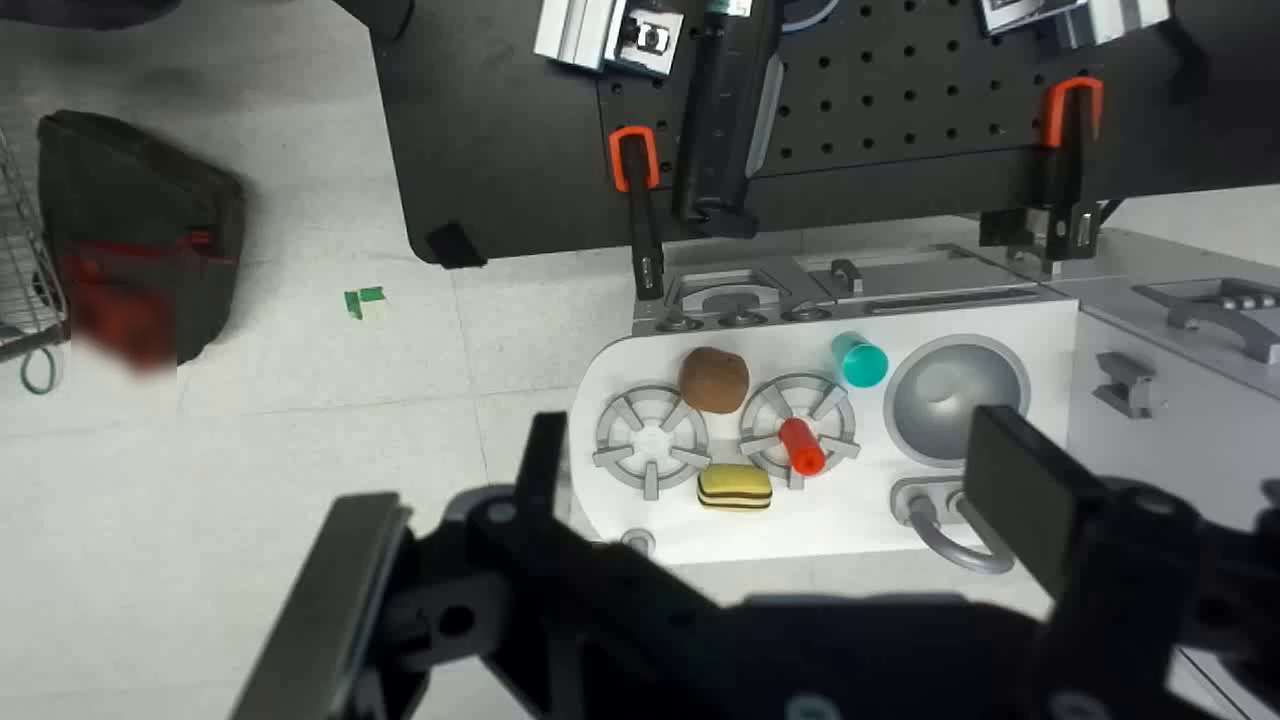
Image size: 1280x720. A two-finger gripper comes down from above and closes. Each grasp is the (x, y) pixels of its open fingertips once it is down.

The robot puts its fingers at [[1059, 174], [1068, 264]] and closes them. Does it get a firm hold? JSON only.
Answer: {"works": false, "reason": "finger_hits_object"}

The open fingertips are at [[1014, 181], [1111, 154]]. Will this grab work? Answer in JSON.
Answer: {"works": true}

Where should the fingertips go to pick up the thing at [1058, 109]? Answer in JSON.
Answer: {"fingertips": [[1019, 173], [1106, 174]]}

